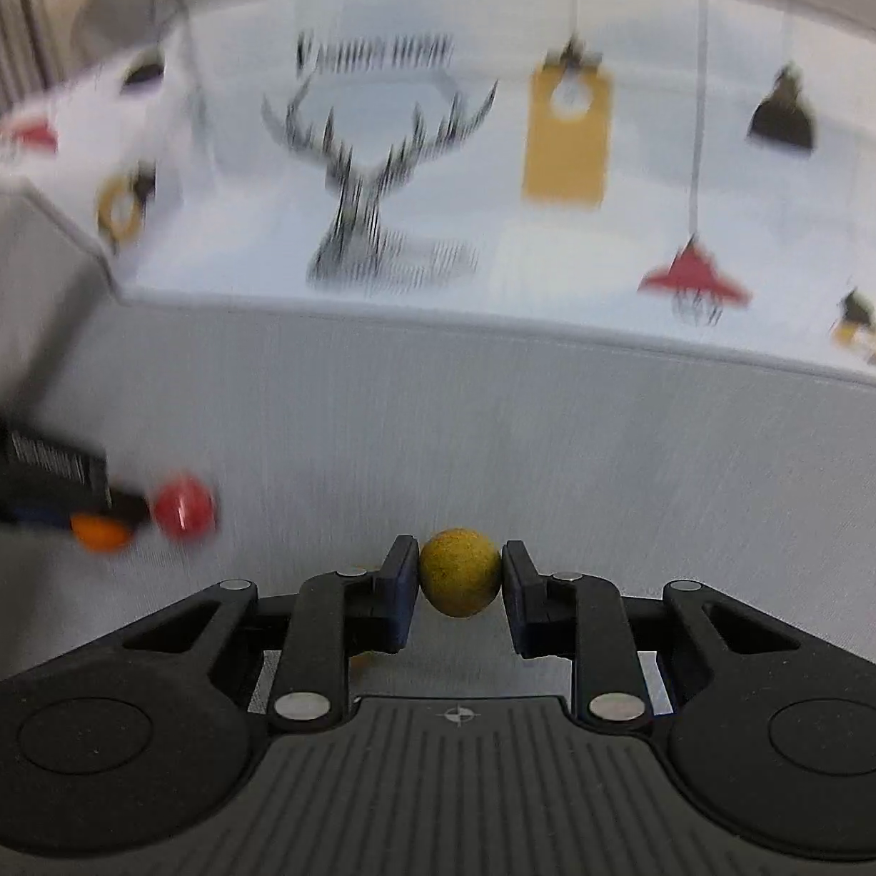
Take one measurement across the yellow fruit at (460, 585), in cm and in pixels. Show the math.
True size ≈ 2.2 cm
Opposite edges: (460, 528), (460, 617)
Apparent size = 617 - 528 = 89 px
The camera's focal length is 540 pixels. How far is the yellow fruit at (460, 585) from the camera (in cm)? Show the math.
Distance from the camera = focal length · true size / apparent size = 540 · 2.2 / 89 = 13.3 cm
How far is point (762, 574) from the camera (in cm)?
20.5
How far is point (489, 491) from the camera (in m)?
0.24
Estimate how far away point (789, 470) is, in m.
0.24
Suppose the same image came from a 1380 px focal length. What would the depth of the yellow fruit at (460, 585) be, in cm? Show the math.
Distance from the camera = focal length · true size / apparent size = 1380 · 2.2 / 89 = 34.1 cm
